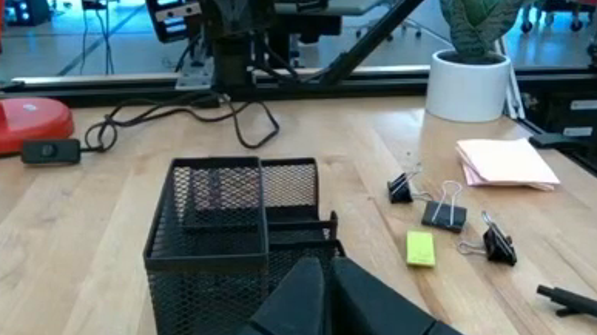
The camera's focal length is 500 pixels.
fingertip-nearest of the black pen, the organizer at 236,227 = The organizer
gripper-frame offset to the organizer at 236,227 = 3.3 cm left, 7.0 cm down, 17.9 cm forward
